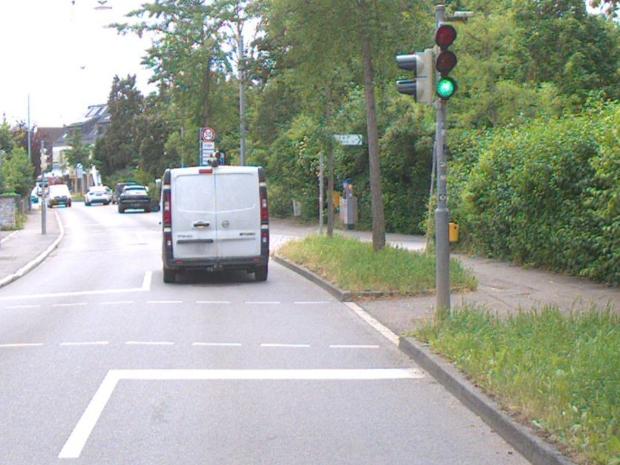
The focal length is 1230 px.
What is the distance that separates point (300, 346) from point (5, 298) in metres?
8.79

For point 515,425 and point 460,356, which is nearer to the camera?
point 515,425

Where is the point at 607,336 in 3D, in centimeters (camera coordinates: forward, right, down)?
(979, 235, 78)

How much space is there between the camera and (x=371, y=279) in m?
17.6

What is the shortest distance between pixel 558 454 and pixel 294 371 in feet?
12.8

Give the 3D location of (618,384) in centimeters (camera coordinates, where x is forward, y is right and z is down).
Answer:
(730, 181, 85)

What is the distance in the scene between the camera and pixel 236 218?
2039 cm

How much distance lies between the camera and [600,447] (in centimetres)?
670

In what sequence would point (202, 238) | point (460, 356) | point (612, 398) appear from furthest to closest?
point (202, 238)
point (460, 356)
point (612, 398)

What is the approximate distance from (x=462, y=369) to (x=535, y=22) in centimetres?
3757

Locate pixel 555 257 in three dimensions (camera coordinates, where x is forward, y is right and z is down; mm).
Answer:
(21593, 4287, 416)

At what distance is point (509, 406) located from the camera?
828 centimetres

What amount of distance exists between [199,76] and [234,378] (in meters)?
46.4

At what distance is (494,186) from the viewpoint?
2512cm

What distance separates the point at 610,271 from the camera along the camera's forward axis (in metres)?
18.8

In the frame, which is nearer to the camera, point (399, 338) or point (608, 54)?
point (399, 338)

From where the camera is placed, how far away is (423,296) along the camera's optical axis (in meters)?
17.4

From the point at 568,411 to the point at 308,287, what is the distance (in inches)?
488

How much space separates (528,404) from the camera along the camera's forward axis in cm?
804

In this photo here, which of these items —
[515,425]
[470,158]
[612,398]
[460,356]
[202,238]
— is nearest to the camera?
[612,398]

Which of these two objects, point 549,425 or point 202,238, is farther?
point 202,238

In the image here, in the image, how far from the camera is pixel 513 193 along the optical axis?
23.8 m

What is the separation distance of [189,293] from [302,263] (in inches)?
219
